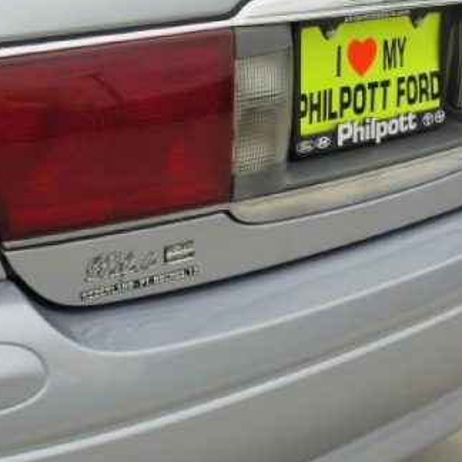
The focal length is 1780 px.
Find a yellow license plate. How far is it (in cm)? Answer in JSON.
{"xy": [367, 81], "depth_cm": 204.9}
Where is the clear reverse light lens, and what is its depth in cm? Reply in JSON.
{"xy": [263, 110], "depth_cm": 193.5}
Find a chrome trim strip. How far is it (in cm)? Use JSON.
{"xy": [284, 9], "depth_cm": 192.2}
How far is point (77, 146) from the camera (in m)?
1.824
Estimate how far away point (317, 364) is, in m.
1.987
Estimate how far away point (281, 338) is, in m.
1.948
